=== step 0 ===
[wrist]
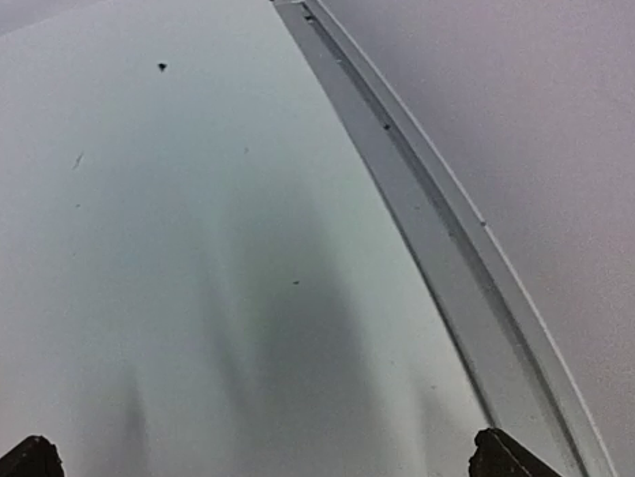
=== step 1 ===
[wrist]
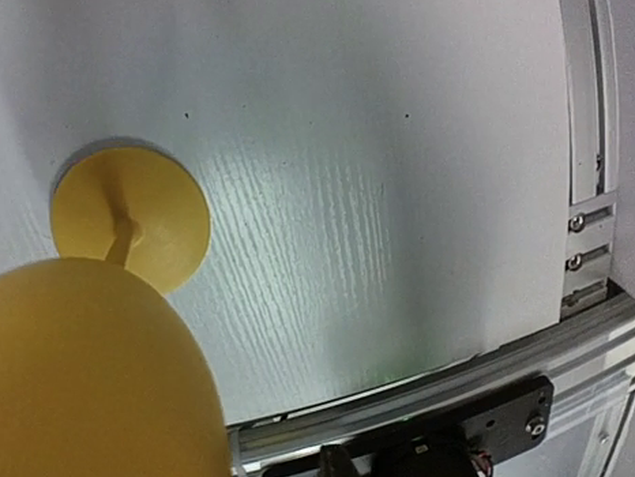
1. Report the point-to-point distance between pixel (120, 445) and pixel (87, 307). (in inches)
1.4
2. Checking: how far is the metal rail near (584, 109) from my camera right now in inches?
9.5
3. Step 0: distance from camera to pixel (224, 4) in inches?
12.1
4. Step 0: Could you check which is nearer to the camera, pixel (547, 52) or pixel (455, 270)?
pixel (547, 52)
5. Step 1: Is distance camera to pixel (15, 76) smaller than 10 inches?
Yes.
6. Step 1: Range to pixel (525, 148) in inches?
8.9
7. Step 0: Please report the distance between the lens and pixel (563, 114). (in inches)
5.8
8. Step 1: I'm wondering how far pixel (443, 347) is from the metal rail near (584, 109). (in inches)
6.5
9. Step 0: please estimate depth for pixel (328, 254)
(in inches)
7.5
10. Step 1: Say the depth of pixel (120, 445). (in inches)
2.4
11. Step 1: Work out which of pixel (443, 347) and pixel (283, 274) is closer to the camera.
pixel (283, 274)
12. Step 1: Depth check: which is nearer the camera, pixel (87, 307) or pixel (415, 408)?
pixel (87, 307)
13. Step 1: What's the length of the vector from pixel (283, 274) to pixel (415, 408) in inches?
5.0
